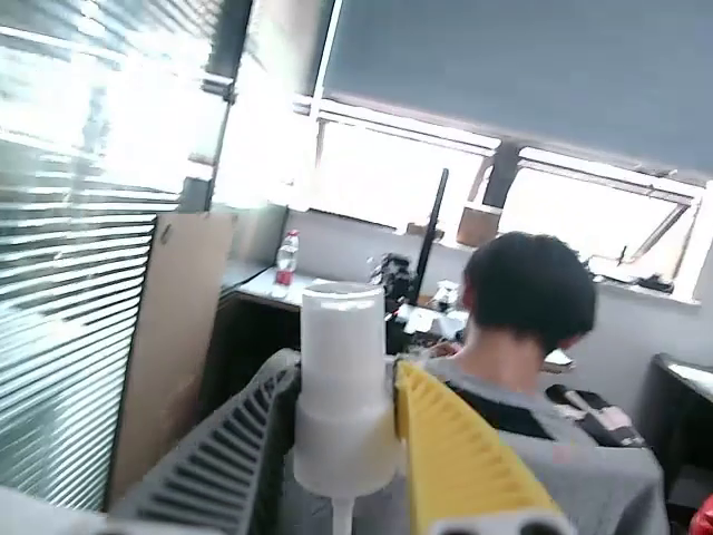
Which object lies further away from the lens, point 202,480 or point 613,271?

point 613,271

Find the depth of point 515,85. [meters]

about 1.700m

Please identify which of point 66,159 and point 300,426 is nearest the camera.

point 300,426

